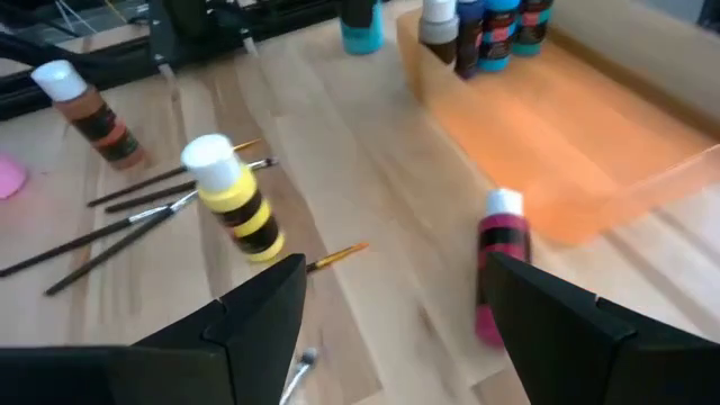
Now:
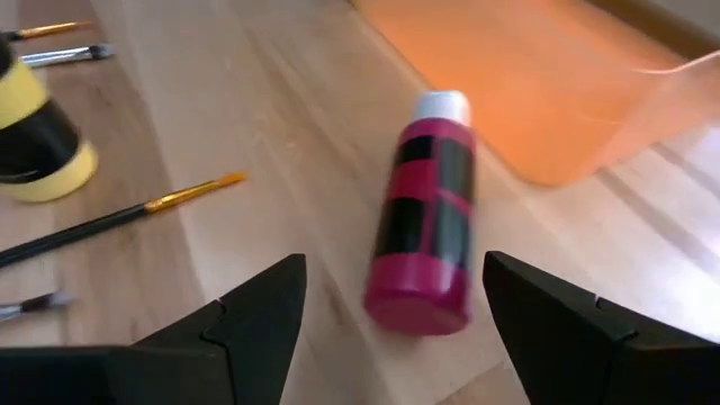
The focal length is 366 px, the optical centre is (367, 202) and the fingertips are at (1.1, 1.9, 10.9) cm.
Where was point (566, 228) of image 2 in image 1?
[576, 275]
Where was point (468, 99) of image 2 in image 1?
[522, 196]
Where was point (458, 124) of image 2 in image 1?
[518, 216]
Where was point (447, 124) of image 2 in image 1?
[512, 217]
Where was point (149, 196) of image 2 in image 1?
[315, 258]
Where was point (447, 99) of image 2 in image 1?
[509, 198]
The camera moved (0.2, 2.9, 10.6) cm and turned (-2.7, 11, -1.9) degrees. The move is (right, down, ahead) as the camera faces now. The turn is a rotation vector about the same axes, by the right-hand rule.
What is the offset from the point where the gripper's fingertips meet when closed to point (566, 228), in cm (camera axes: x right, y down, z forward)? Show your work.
In image 1: (576, 275)
Lens distortion: small
With the camera's turn undone = (576, 275) rotated by (2.7, -11, 1.9) degrees = (488, 257)
Shift in x = 488 - 566 = -78 px
Pixels from centre = 488 - 367 = 121 px
Depth = (focal length * move right - pixels from centre * move ahead) / shift = (366 * 0.2 - 121 * 10.6) / (-78) = (73.2 - 1282.6) / (-78) = -1209.4 / (-78) = 15.5 cm
Right of the camera = (x - centre x) * depth / focal length = (566 - 367) * 15.5 / 366 = 8.4 cm
Down from the camera = (y - centre y) * depth / focal length = (228 - 202) * 15.5 / 366 = 1.1 cm
Offset = (right, down, depth) - fingertips = (8.4, 1.1, 15.5) - (1.1, 1.9, 10.9) = (7.3, -0.8, 4.6) cm
Is that point where the fingertips would close? no
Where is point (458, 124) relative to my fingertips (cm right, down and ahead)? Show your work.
In image 1: (518, 216)
Lens distortion: small
With the camera's turn undone = (518, 216) rotated by (2.7, -11, 1.9) degrees = (441, 202)
Shift in y = 202 - 124 = 78 px
Pixels from centre = 202 - 202 = 0 px
Depth = (focal length * move down - pixels from centre * move ahead) / shift = (366 * 2.9 - 0 * 10.6) / 78 = (1061.4 - 0) / 78 = 1061.4 / 78 = 13.6 cm
Right of the camera = (x - centre x) * depth / focal length = (458 - 367) * 13.6 / 366 = 3.4 cm
Down from the camera = (y - centre y) * depth / focal length = (124 - 202) * 13.6 / 366 = -2.9 cm
Offset = (right, down, depth) - fingertips = (3.4, -2.9, 13.6) - (1.1, 1.9, 10.9) = (2.3, -4.8, 2.7) cm
Is that point where the fingertips would close? no
